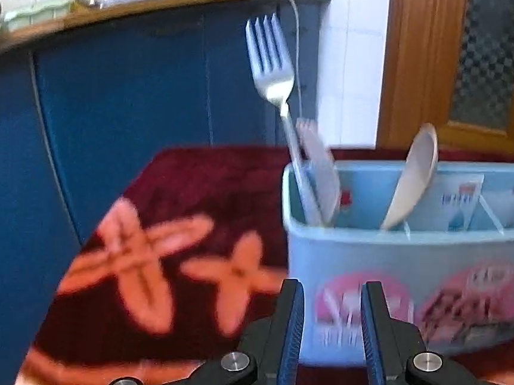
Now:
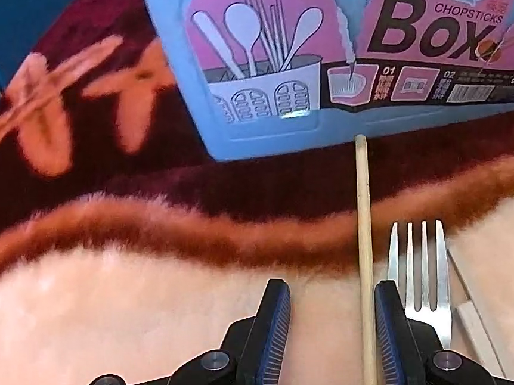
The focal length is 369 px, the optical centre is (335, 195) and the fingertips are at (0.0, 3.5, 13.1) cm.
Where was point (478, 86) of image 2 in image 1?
[487, 330]
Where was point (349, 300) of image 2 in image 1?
out of view
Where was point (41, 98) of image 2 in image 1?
[138, 255]
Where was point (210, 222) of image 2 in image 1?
out of view
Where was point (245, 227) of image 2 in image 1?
out of view
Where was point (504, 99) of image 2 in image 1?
[504, 334]
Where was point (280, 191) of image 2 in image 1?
out of view
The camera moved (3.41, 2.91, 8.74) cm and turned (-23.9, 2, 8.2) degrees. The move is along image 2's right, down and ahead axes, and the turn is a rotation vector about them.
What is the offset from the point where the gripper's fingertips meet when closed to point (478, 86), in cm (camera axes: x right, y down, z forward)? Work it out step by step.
Same point in image 1: (487, 330)
Lens distortion: too large to triangulate
Depth by eye ≈ 15.6 cm
Right of the camera ≈ 6.6 cm
Down from the camera ≈ -5.0 cm
Offset = (right, down, depth) - fingertips = (6.6, -5.0, 15.6) - (0.0, 3.5, 13.1) = (6.6, -8.5, 2.5) cm
Between the fingers? no
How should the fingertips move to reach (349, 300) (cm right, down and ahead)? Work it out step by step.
Same point in image 1: out of view, so can't triangulate
Depth by eye ≈ 12.5 cm
Right of the camera = (x - centre x) × depth / focal length = (349 - 335) × 12.5 / 369 = 0.5 cm
Down from the camera = (y - centre y) × depth / focal length = (300 - 195) × 12.5 / 369 = 3.6 cm
Offset = (right, down, depth) - fingertips = (0.5, 3.6, 12.5) - (0.0, 3.5, 13.1) = (0.5, 0.1, -0.6) cm
Between the fingers? yes
